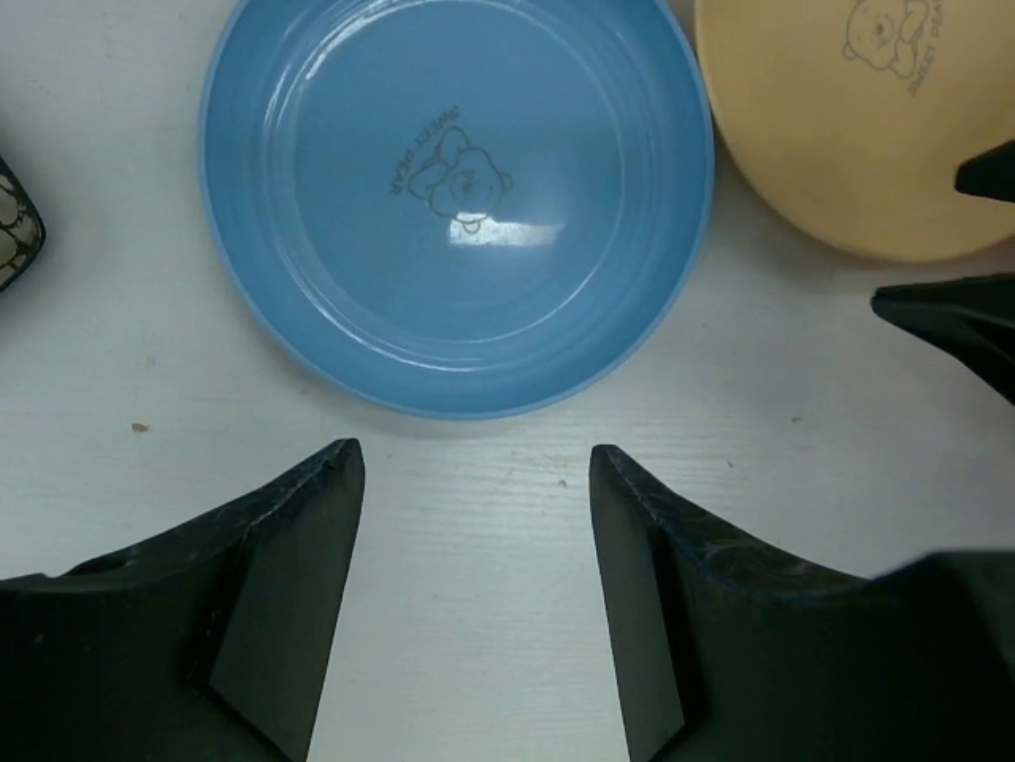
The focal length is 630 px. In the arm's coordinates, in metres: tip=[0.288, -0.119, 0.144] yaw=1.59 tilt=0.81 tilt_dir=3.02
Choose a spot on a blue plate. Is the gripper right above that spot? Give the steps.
Blue plate: pixel (460, 189)
Spot straight below the gripper: (447, 407)
Error right in the image ~ 0.008 m
Error up in the image ~ 0.090 m
Image right, in the arm's axes = (cos(yaw), sin(yaw)) = (cos(1.59), sin(1.59)) = (-0.019, 1.000)
Image up, in the arm's axes = (-sin(yaw), cos(yaw)) = (-1.000, -0.019)
Move = error right * image right + error up * image up = 0.008 * (-0.019, 1.000) + 0.090 * (-1.000, -0.019) = (-0.090, 0.006) m
Goal = tip + move = (0.288, -0.119) + (-0.090, 0.006) = (0.198, -0.113) m
Length of the move = sqrt((-0.090)**2 + 0.006**2) = 0.090 m
Lined up (within 0.02 m)? 0.090 >= 0.02, so no
